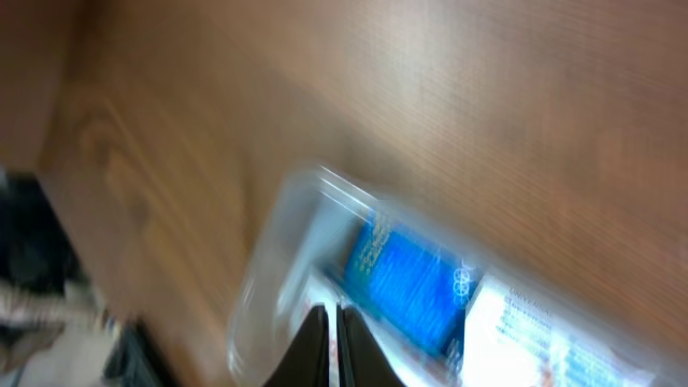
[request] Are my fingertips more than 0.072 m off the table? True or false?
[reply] True
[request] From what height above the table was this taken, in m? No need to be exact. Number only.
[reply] 0.24
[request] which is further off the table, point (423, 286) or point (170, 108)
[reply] point (423, 286)
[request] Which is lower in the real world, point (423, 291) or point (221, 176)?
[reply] point (221, 176)
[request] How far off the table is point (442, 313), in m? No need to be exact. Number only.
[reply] 0.02
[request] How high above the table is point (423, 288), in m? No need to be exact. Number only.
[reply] 0.02
